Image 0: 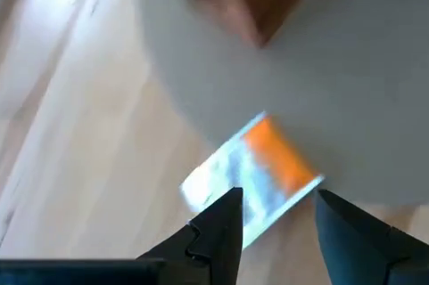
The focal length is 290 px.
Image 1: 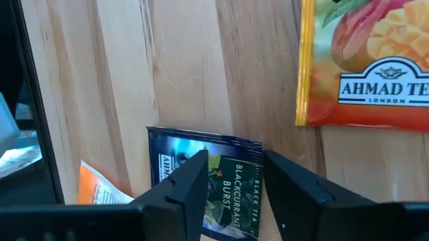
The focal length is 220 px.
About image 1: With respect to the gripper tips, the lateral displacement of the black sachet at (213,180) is 1.4 cm to the left.
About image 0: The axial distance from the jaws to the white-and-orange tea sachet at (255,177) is 8.9 cm.
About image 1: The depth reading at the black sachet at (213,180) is 12.2 cm.
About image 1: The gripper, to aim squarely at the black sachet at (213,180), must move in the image down.
